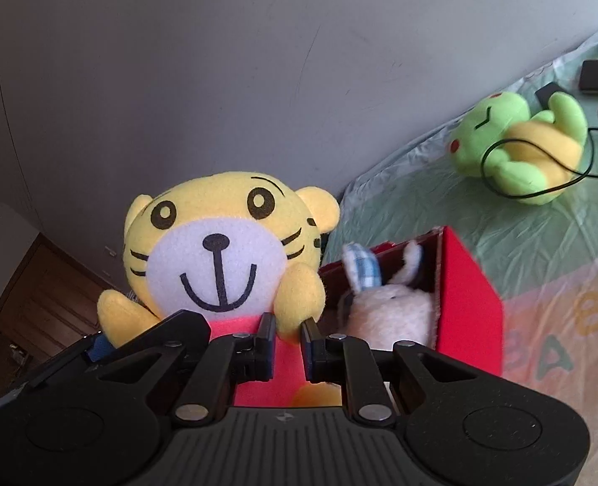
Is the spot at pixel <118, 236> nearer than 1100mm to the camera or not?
no
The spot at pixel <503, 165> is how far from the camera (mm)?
The camera is 250mm from the spot at pixel <503, 165>.
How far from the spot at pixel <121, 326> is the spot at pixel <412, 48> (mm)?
That's roughly 545mm.
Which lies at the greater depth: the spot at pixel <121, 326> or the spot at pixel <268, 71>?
That would be the spot at pixel <268, 71>.
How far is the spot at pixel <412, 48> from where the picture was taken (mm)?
The depth is 425mm.
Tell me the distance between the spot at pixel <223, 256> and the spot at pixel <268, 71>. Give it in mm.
Looks like 515mm.
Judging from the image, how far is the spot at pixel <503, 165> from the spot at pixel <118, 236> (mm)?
Straight line: 1633mm.
